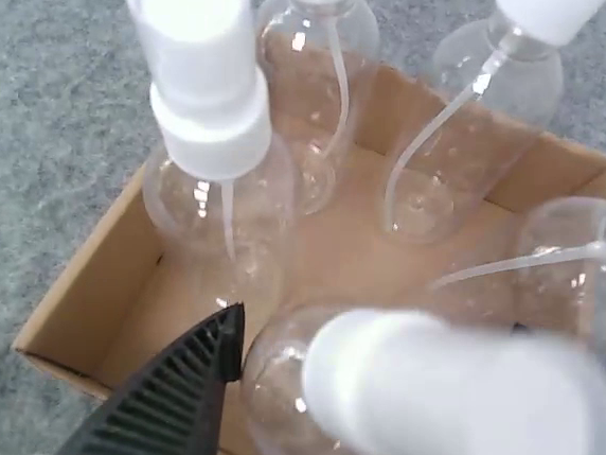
The range from the camera to the spot at (93, 118) is 264mm.
How much farther the spot at (32, 72) is than the spot at (221, 114) from the camera: 177mm.
Between the spot at (344, 191) and the spot at (226, 335), the object deeper in the scene is the spot at (344, 191).
Along the camera's viewing axis, the spot at (30, 343) is 155mm out.
From where the picture was taken, the spot at (402, 49) is about 295mm away.
Going straight from the spot at (30, 343) to the spot at (32, 72) covers 185mm.
A straight line from the spot at (221, 114) to the spot at (402, 49) would be 229mm long.
